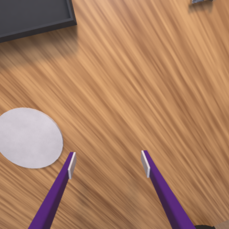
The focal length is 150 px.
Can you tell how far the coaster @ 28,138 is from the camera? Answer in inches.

Roughly 8.4in.

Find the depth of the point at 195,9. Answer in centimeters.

I'd estimate 17.4cm.

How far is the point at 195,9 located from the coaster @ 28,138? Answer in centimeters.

Close to 27.4cm.

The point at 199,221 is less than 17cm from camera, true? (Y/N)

N

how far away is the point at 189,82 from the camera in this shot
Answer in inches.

Estimated at 8.0in.

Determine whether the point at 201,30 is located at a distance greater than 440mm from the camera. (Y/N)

N

